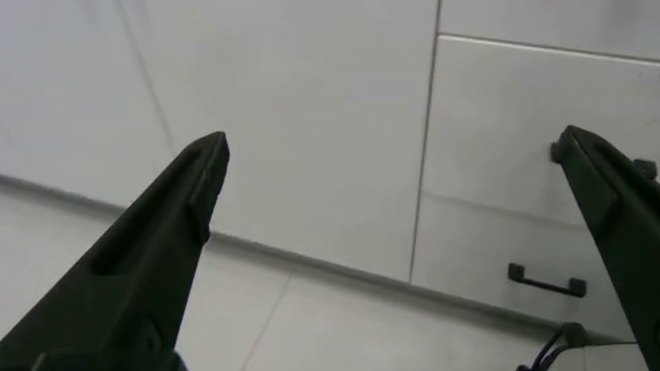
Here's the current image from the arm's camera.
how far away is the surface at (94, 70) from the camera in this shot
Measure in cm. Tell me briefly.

Looks like 60.7 centimeters.

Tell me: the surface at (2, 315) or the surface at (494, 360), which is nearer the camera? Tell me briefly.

The surface at (494, 360).

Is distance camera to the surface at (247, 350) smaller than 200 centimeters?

yes

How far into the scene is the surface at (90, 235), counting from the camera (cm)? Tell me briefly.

90.2 centimeters.

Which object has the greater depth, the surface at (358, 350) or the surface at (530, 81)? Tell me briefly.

the surface at (358, 350)

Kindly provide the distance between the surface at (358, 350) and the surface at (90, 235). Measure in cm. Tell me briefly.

roughly 57.5 centimeters

